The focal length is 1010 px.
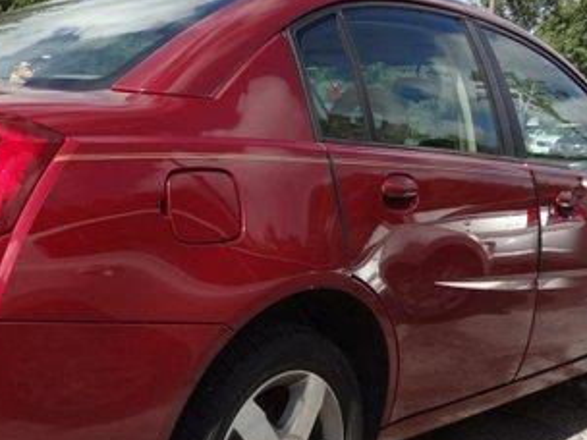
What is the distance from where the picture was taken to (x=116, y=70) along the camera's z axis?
8.12 feet

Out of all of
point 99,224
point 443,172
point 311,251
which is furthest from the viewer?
point 443,172

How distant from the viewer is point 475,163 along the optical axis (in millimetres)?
3205

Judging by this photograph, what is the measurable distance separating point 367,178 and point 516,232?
83 cm

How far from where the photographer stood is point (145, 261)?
207cm

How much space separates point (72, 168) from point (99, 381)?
0.44 meters

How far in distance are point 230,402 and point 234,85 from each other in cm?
76

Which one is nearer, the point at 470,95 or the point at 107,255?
the point at 107,255

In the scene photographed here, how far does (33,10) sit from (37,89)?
3.79ft

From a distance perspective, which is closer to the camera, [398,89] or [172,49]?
[172,49]

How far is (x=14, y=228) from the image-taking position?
6.19ft

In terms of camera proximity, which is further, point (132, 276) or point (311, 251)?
point (311, 251)

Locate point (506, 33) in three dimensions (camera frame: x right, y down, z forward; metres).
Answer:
(0.77, -0.67, 3.82)

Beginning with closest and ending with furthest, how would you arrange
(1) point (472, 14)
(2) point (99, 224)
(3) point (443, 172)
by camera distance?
(2) point (99, 224), (3) point (443, 172), (1) point (472, 14)

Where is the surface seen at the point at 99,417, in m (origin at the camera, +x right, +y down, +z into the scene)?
(-0.40, 0.41, 2.05)

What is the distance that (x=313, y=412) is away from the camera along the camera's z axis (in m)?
2.62

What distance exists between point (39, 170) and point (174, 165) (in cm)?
33

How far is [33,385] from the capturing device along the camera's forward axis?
6.32ft

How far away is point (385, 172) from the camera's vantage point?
2.76m

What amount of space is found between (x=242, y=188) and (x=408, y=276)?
27.4 inches

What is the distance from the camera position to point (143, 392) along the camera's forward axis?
2.10 meters

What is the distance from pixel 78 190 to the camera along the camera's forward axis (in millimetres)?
1970

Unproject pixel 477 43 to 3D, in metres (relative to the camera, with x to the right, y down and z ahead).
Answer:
(0.62, -0.60, 3.56)
